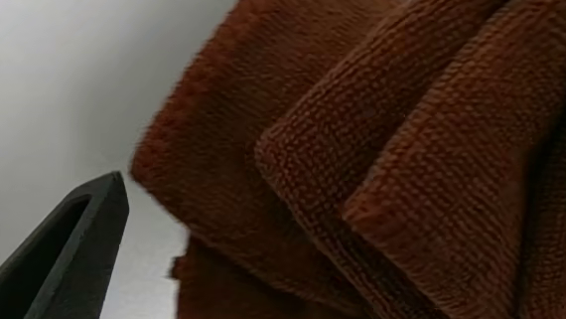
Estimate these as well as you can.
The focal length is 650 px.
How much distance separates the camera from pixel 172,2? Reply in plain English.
Pixel 172,2 has a depth from the camera of 15.2cm.
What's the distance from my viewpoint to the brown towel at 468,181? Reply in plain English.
In this image, the depth of the brown towel at 468,181 is roughly 9.0cm.
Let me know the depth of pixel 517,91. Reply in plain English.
The range from the camera to pixel 517,91 is 9.0cm.
